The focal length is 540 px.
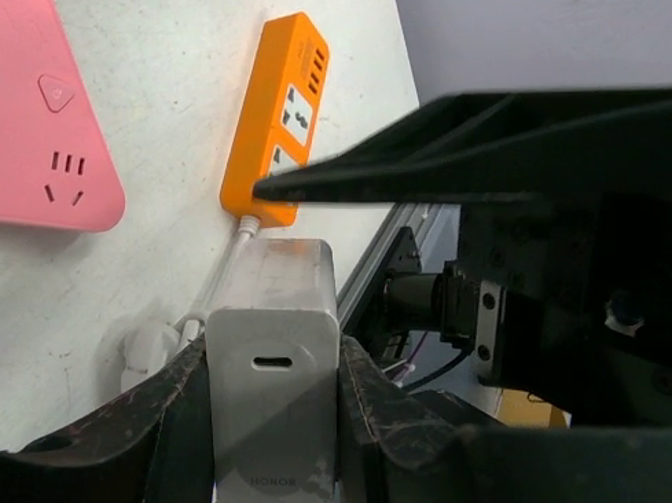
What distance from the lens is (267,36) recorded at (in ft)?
1.336

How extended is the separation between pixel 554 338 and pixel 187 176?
0.240 meters

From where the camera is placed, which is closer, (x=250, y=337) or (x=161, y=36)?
(x=250, y=337)

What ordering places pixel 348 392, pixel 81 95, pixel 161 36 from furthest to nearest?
pixel 161 36 → pixel 81 95 → pixel 348 392

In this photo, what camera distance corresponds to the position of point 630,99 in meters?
0.133

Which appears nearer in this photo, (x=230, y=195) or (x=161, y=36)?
(x=161, y=36)

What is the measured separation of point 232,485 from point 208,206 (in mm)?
256

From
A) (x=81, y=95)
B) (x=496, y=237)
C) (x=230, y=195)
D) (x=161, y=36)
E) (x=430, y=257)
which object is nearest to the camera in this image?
(x=496, y=237)

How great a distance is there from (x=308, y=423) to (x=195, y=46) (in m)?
0.300

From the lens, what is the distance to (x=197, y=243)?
1.134ft

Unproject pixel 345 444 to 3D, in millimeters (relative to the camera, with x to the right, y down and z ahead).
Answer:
(2, 37, 101)

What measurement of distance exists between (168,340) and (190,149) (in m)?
0.128

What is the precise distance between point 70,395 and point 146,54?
196mm

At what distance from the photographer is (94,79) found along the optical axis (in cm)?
28.1

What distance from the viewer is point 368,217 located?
22.52 inches

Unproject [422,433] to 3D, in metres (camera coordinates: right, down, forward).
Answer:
(0.013, 0.026, 0.078)

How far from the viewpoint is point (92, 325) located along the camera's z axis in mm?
274

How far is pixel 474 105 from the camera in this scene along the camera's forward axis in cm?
17.0

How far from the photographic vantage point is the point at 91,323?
27.4 centimetres

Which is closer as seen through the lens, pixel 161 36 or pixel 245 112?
pixel 161 36

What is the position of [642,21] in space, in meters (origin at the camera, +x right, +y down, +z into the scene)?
(0.325, -0.244, 0.609)

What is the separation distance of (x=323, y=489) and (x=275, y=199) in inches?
2.80

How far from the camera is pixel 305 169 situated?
14.7 centimetres
